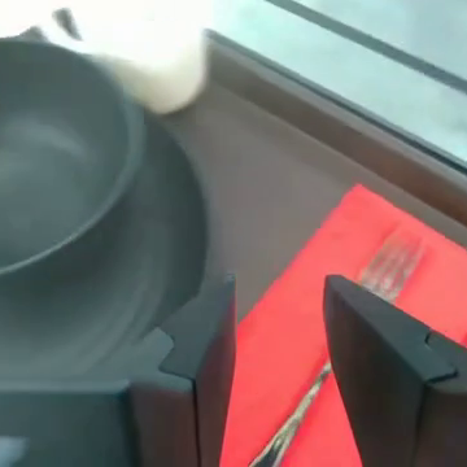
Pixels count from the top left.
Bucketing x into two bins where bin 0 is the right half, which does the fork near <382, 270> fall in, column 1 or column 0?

column 0

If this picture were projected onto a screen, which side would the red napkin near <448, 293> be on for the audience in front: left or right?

right

